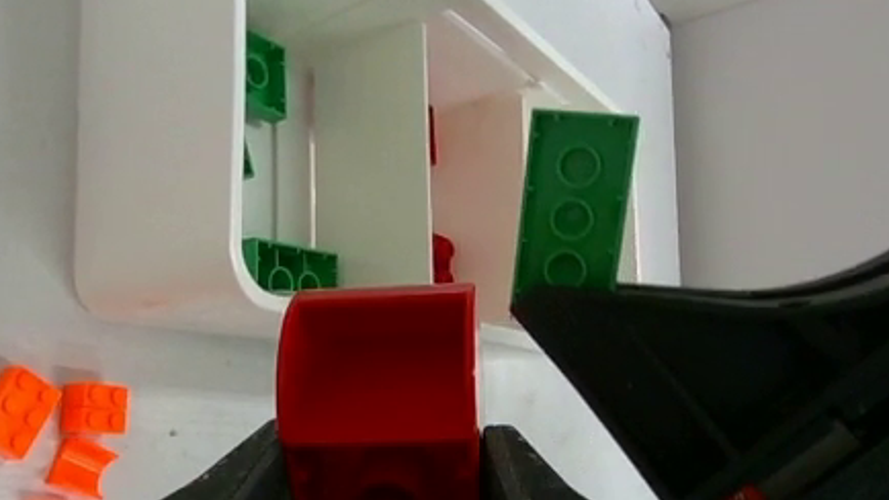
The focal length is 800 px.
- width (the green brick at [582, 154]): 3.1 cm
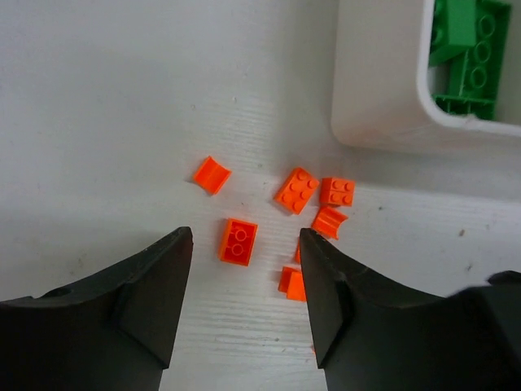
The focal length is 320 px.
- width (the small orange lego at [301, 185]): 1.7 cm
